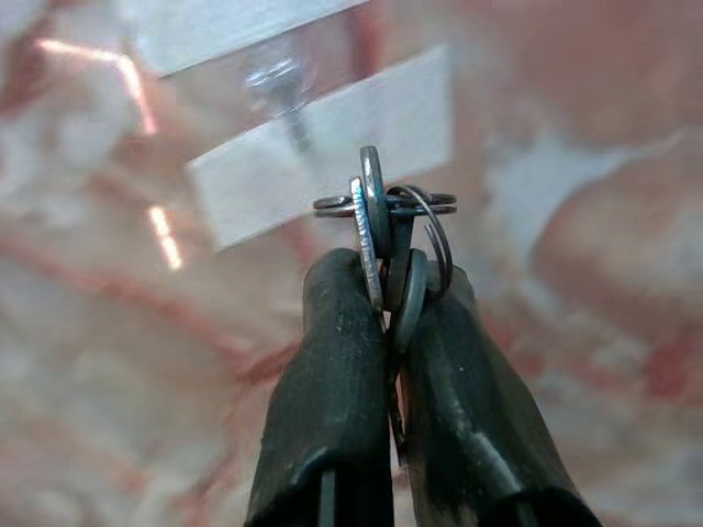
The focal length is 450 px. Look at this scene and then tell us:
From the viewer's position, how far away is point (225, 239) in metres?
0.171

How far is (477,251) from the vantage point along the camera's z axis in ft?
0.514

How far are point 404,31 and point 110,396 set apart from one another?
0.210 meters

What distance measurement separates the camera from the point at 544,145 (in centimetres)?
13.9

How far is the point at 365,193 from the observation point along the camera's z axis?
0.080 metres

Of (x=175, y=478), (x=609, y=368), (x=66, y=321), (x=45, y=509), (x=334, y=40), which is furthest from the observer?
(x=45, y=509)

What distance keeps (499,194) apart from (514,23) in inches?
2.02

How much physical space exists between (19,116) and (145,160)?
2.00 inches

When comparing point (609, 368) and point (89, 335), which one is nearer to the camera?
point (609, 368)

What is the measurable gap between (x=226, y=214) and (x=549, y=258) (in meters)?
0.119

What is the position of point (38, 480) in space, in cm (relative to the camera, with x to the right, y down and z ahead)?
(-18.2, 12.4, 25.5)

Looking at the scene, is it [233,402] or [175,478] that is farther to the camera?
[175,478]

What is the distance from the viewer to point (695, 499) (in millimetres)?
185

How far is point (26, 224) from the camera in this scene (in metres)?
0.183

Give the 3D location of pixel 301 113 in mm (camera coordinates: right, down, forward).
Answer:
(-17, -51, 147)

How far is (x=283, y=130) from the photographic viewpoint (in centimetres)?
15.0

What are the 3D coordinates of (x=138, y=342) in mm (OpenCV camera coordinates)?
(-97, 34, 199)

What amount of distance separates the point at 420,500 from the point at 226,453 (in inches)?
7.00

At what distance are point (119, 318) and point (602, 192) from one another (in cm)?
19.9

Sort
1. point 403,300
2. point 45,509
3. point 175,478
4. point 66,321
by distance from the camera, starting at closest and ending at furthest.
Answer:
point 403,300 < point 66,321 < point 175,478 < point 45,509

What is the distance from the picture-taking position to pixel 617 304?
0.156 meters

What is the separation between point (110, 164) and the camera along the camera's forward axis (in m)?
0.165

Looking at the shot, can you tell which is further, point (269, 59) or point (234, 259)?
point (234, 259)
